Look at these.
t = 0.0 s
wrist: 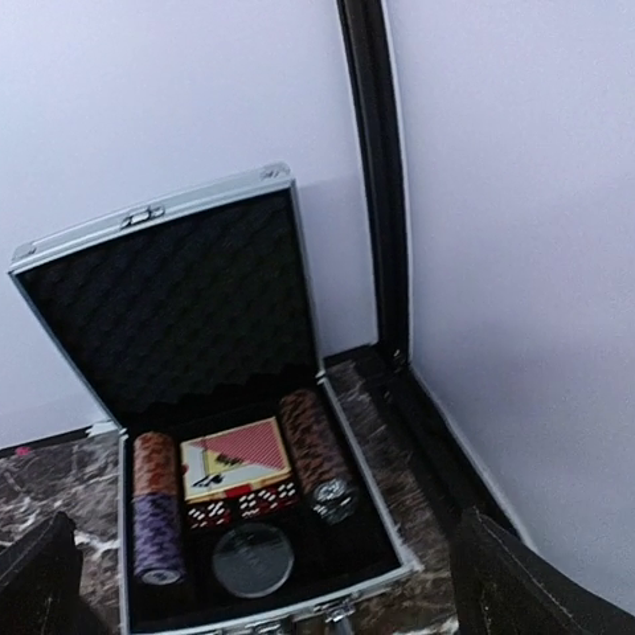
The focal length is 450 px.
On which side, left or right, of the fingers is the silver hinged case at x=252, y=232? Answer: left
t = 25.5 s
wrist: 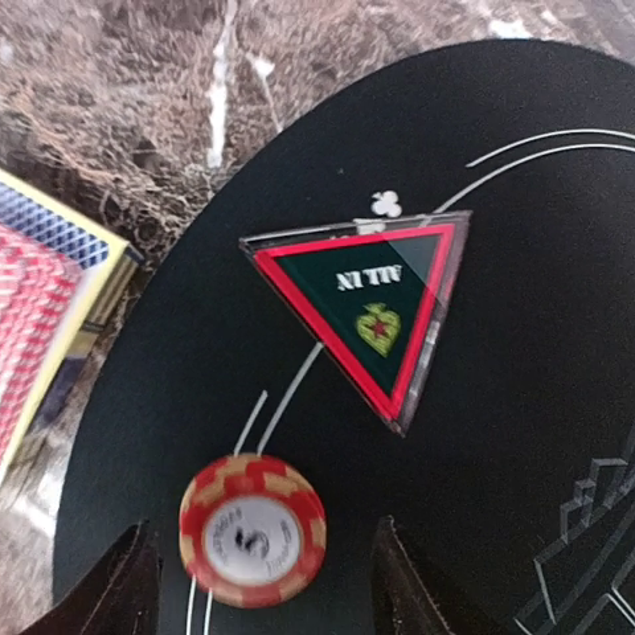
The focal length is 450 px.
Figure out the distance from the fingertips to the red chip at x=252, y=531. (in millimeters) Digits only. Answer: 20
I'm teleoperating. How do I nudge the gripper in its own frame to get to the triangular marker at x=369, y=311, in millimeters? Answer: right: 29, up: 34, forward: 53
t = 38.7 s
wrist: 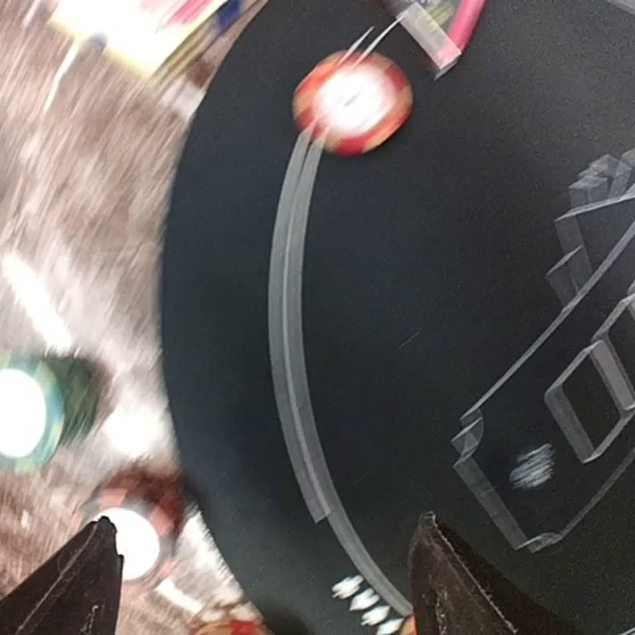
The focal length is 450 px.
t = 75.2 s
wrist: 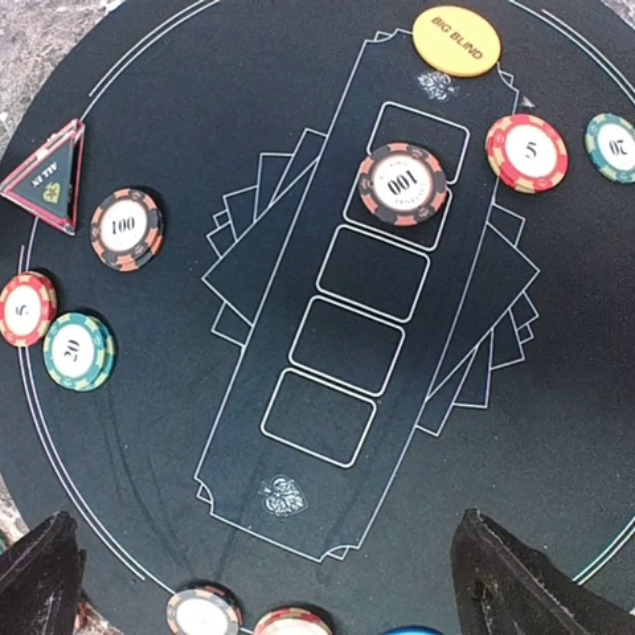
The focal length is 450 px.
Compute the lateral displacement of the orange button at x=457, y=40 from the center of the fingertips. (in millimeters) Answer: right: 102
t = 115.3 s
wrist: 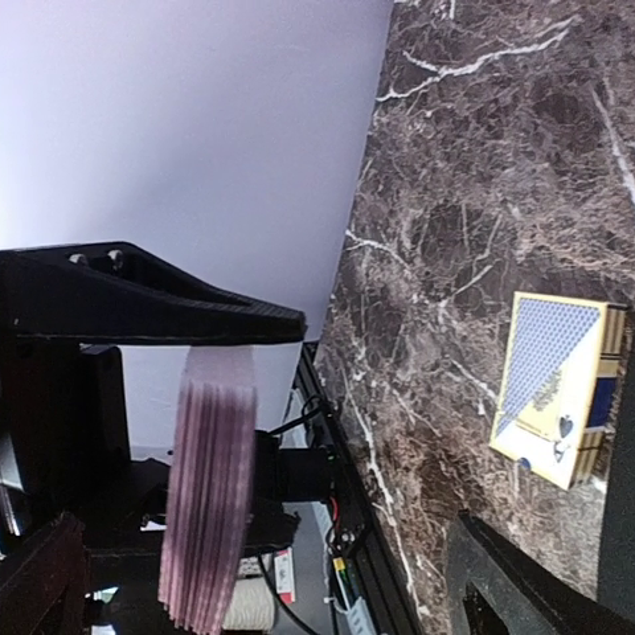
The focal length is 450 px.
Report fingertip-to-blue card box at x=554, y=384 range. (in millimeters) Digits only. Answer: 173
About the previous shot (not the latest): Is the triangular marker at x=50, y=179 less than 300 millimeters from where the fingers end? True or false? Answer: True
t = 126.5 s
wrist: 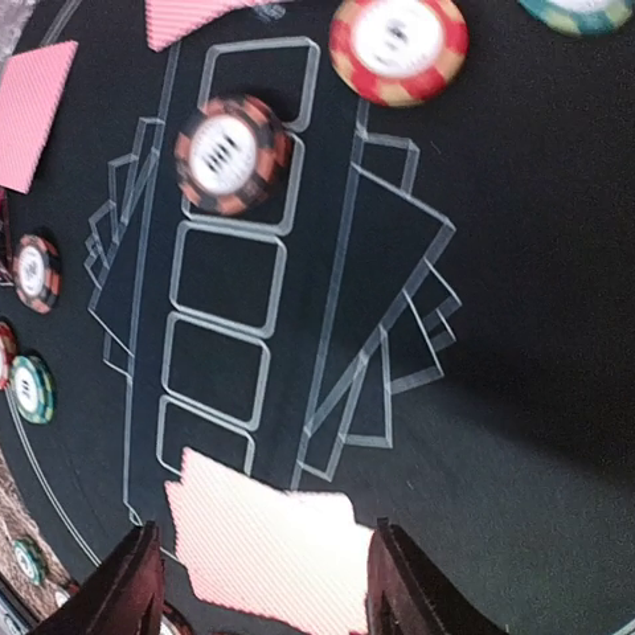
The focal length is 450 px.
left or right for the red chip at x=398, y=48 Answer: right
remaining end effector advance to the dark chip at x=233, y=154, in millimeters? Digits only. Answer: 90
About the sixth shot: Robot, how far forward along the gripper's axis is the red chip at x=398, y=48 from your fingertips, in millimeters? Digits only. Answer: 70
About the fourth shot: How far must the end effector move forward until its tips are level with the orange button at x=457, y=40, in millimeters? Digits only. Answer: 181
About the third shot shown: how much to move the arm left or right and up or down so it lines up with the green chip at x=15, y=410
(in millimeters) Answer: left: 85, up: 1
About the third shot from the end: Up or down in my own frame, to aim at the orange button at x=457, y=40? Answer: up
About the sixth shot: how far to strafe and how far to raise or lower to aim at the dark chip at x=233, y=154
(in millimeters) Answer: left: 11, up: 74
